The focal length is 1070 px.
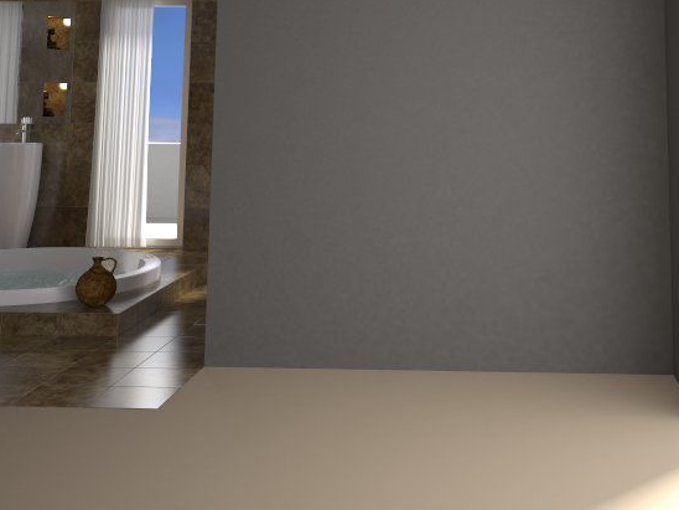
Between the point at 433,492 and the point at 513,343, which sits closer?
the point at 433,492

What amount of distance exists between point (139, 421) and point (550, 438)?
1.71 metres

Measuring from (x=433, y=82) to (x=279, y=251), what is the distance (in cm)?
115

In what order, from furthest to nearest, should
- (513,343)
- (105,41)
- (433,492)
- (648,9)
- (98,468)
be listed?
1. (105,41)
2. (513,343)
3. (648,9)
4. (98,468)
5. (433,492)

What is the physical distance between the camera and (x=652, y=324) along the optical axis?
5.50 m

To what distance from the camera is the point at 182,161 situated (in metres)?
9.79

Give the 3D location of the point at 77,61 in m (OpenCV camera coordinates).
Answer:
(-2.33, -1.68, 9.71)

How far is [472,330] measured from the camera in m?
5.64

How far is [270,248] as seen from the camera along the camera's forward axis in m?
5.73

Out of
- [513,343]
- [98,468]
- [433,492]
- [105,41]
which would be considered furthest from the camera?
[105,41]

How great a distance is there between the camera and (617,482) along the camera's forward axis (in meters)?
4.13

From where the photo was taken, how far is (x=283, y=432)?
4.80 m

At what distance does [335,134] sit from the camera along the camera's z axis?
560 cm

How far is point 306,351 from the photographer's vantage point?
227 inches

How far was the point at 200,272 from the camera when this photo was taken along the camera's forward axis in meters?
8.15

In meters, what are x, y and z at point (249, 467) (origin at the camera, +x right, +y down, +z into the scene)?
(-0.32, 0.74, 4.40)

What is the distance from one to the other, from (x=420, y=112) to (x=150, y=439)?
6.40 ft

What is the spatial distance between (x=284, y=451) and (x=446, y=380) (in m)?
1.20

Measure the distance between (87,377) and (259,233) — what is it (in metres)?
1.03

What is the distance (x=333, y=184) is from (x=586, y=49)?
4.80 ft

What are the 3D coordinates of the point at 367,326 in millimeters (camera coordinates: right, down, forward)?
(145, 341, 5711)

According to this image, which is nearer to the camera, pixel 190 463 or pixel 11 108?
pixel 190 463

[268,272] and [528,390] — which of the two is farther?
[268,272]
